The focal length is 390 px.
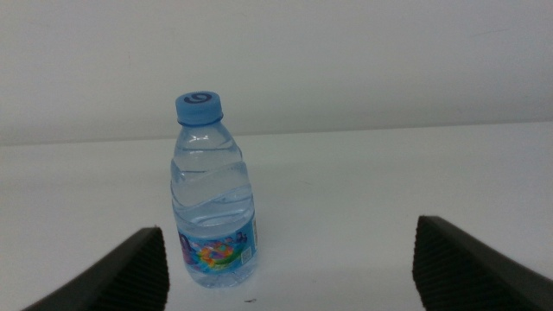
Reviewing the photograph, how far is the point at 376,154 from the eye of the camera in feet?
1.726

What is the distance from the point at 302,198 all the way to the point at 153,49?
0.330 m

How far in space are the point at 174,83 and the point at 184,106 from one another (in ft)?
1.168

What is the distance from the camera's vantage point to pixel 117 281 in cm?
9.5

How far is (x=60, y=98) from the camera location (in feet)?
2.034

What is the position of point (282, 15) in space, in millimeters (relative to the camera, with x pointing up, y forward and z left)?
(205, 565, -16)

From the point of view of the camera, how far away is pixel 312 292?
0.324 meters

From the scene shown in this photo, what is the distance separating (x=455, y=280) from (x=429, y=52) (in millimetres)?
571

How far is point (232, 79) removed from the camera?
60.8 cm

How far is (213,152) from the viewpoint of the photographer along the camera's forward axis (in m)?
0.285

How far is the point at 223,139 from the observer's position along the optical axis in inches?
11.37

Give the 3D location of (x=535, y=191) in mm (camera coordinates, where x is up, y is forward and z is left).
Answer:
(-38, 439, -297)

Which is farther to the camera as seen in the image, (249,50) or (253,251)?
(249,50)

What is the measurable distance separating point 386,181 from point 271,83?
9.77 inches

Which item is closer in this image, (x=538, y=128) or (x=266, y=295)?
(x=266, y=295)

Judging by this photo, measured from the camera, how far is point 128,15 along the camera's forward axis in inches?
22.16

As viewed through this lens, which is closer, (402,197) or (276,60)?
(402,197)
